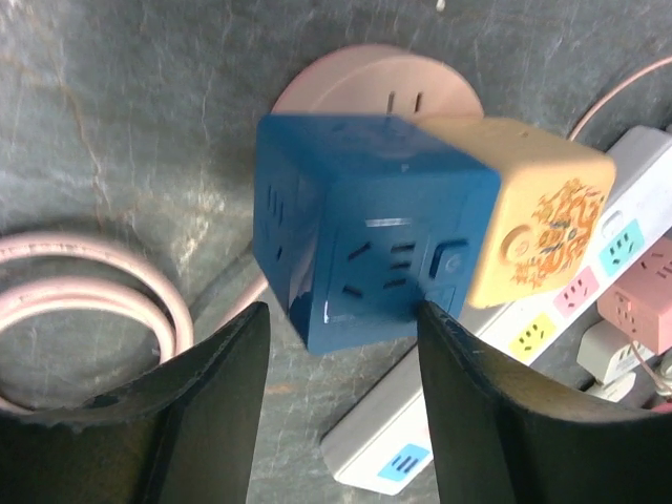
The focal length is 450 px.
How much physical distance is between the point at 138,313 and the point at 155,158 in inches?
2.66

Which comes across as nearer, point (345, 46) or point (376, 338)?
point (376, 338)

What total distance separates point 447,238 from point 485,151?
3.6 cm

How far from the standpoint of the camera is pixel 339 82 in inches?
6.61

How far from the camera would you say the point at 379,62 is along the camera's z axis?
170 millimetres

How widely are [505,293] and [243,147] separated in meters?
0.118

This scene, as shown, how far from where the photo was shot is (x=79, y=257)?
7.18 inches

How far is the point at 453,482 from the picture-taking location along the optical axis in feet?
0.330

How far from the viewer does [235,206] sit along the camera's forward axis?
7.86 inches

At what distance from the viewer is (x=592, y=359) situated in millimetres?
404

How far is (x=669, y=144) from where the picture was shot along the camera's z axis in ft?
0.866

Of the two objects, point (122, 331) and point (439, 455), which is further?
point (122, 331)

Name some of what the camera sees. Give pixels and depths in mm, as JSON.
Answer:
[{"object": "orange cube adapter", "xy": [541, 226], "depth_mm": 154}, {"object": "blue cube adapter", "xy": [368, 231], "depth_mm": 122}, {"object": "pink round socket", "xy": [368, 74], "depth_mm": 170}]

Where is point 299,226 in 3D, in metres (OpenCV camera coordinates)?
(-0.010, -0.007, 0.127)

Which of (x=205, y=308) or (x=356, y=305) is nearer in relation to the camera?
(x=356, y=305)

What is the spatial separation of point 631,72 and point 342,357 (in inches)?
9.53

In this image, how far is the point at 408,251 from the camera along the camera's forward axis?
0.429ft

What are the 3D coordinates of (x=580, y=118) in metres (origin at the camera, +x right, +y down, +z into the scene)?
(0.144, -0.079, 0.262)
